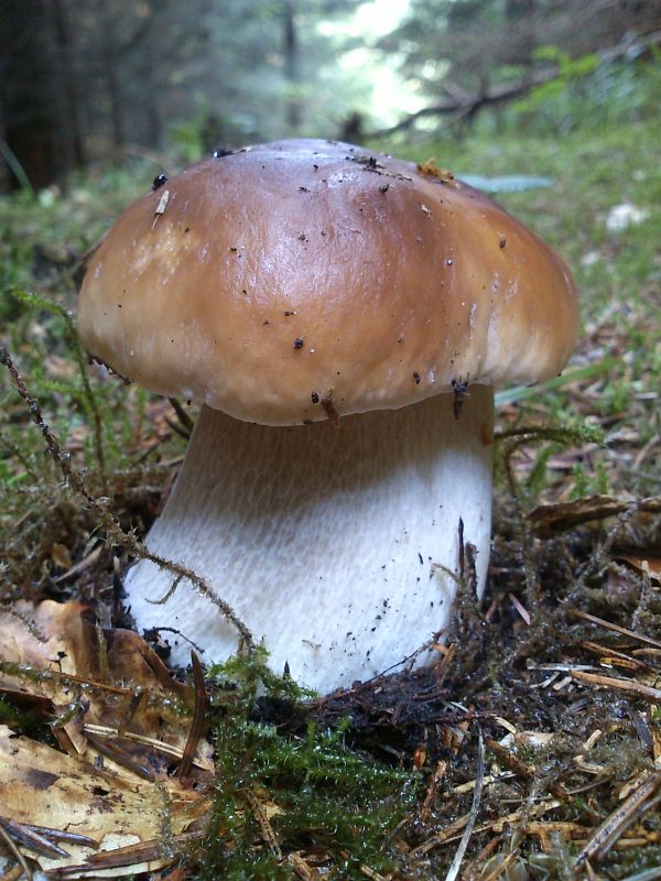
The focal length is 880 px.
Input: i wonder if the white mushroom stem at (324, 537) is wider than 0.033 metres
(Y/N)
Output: Y
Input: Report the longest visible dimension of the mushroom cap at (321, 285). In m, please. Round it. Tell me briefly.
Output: Best guess, 0.10 metres.
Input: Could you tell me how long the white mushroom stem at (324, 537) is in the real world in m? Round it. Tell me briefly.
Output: Probably 0.09 metres.
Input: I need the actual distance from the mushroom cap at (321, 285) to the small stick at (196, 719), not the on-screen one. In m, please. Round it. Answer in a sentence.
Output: They're about 0.10 metres apart.
